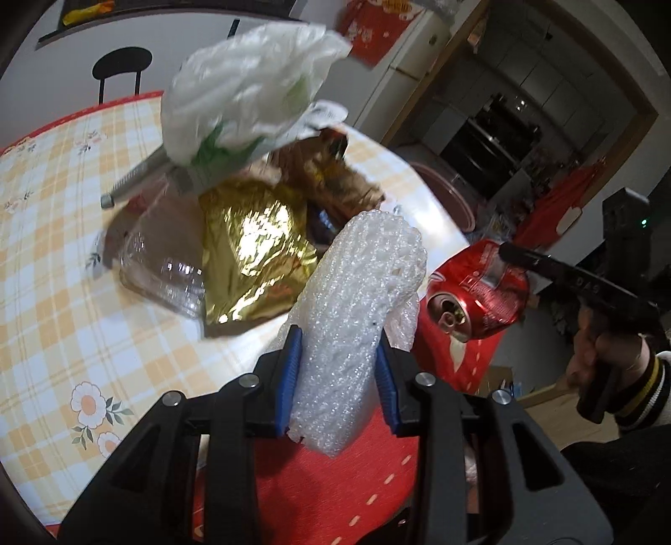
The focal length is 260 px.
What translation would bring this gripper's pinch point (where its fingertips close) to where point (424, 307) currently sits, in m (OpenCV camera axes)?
(0.115, 0.015, 0.190)

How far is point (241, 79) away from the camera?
4.12 inches

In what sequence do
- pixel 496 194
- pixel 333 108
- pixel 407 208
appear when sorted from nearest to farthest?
pixel 333 108 < pixel 407 208 < pixel 496 194

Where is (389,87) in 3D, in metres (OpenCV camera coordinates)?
(0.343, -1.170, 1.341)

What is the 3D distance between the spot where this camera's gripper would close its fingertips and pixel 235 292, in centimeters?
9.6

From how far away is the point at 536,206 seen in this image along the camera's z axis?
1.593m

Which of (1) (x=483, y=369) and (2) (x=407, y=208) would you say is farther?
(2) (x=407, y=208)

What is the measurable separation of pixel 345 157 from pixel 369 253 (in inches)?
14.71

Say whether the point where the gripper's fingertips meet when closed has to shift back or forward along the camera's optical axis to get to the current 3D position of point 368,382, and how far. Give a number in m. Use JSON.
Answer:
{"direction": "back", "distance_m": 0.033}

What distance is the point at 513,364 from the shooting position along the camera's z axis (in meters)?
1.509

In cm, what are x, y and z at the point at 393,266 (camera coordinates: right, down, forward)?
(2.8, -0.1, 12.4)

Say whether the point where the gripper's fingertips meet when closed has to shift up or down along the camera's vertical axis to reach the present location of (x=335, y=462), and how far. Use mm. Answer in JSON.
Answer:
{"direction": "down", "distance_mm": 130}

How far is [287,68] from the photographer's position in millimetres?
107

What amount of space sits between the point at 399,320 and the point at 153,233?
7.59 inches

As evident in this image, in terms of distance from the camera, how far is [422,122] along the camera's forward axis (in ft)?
8.411

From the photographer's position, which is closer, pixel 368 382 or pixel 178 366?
pixel 368 382

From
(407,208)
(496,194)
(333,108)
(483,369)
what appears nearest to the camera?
(333,108)

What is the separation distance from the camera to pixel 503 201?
8.486ft

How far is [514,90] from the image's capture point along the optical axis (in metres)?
2.207

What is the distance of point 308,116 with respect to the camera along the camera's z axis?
195mm

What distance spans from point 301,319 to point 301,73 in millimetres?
131

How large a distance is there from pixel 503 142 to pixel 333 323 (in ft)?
12.742

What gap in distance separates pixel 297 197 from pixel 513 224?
2.867 metres

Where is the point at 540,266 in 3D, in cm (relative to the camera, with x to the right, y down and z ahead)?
(18.1, -0.2, 17.6)

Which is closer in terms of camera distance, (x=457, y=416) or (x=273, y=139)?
(x=457, y=416)

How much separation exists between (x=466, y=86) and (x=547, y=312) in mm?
3181

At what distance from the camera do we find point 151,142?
0.273 meters
